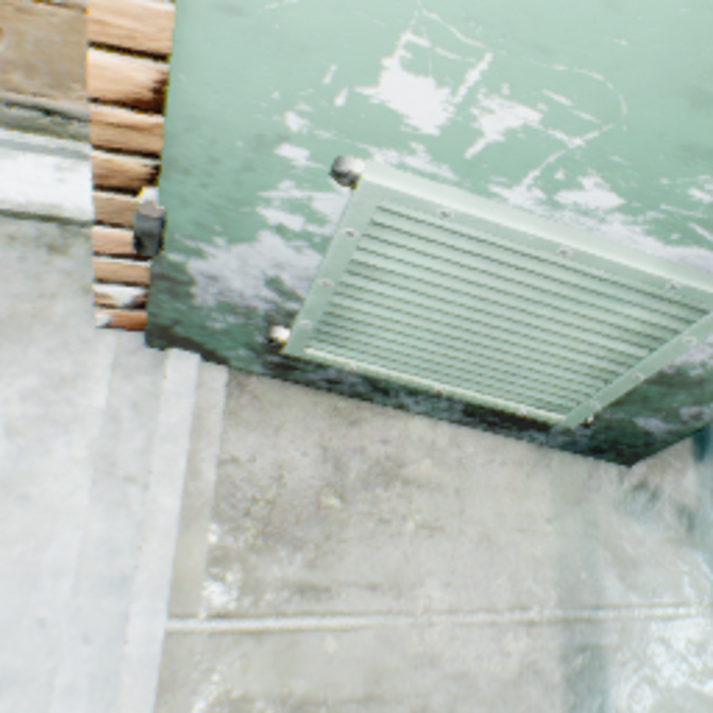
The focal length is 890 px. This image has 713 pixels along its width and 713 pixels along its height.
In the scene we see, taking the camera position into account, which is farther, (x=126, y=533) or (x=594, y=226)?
(x=126, y=533)

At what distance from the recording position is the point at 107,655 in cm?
172

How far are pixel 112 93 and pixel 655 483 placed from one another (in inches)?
57.6

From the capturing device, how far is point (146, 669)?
1.69 m

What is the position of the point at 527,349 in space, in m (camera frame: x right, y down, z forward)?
(0.30, -0.01, 1.53)

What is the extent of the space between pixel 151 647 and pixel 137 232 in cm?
73

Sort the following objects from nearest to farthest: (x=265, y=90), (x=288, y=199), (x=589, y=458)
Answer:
(x=265, y=90) → (x=288, y=199) → (x=589, y=458)

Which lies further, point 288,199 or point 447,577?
point 447,577

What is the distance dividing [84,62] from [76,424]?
2.17 feet

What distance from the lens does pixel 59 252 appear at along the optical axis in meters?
1.94

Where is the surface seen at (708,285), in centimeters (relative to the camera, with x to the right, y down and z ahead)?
(50, -10, 119)

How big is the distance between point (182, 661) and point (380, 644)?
1.14 feet

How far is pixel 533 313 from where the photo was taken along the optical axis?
4.53 ft

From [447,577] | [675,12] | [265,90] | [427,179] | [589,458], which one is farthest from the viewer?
[589,458]

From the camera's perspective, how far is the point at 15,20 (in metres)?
1.52

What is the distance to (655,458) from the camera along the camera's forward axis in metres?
2.06

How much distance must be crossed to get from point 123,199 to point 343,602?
0.87 metres

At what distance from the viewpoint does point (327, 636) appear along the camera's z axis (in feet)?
5.91

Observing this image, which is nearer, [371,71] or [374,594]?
[371,71]

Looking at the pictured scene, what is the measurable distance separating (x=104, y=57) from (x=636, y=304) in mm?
779

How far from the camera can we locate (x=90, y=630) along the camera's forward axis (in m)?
1.73

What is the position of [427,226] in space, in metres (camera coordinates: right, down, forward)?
(0.10, -0.18, 1.23)

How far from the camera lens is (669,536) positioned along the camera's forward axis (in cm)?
200
